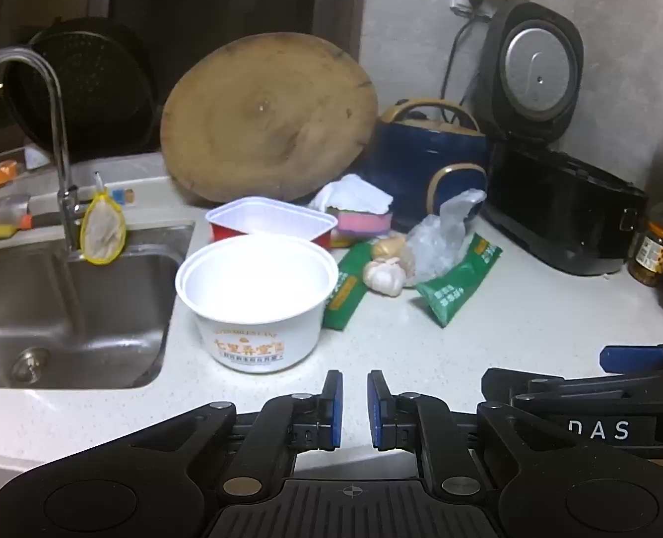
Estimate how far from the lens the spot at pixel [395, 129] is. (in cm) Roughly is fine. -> Approximately 53 cm
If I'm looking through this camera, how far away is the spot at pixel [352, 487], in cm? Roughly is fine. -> Approximately 6 cm
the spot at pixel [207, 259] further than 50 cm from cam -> No
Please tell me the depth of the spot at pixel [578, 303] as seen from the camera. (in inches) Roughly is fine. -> Approximately 18 in
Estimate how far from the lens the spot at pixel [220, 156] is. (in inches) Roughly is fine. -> Approximately 24 in
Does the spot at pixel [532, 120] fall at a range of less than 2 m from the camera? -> Yes
